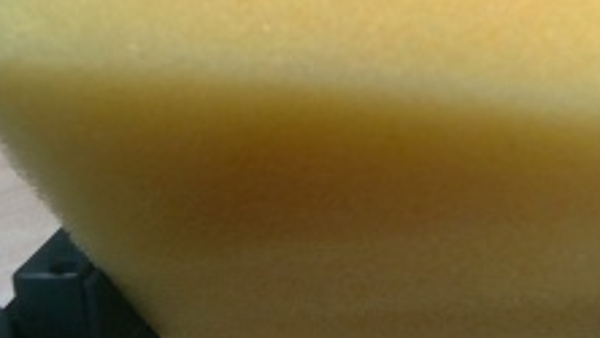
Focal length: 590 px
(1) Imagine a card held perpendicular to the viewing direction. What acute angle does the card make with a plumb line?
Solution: 55°
